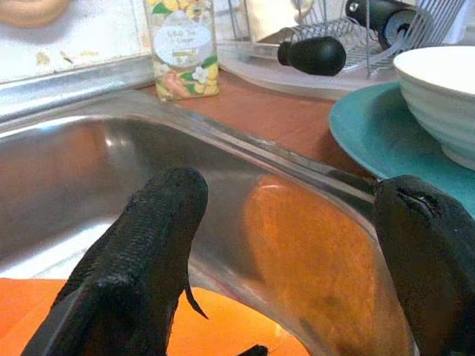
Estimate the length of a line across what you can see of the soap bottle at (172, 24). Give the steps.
Real size ~ 6.8 cm
Opposite edges: (149, 26), (212, 21)
Apparent size = sqrt((212 - 149)**2 + (26 - 21)**2) = 63 px
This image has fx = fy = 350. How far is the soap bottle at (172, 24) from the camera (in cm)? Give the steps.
Distance = focal length * real size / apparent size = 350 * 6.8 / 63 = 37.8 cm
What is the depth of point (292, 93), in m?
0.414
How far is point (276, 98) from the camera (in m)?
0.408
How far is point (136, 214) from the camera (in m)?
0.073
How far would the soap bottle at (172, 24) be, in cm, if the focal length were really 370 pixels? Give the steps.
Distance = focal length * real size / apparent size = 370 * 6.8 / 63 = 39.9 cm
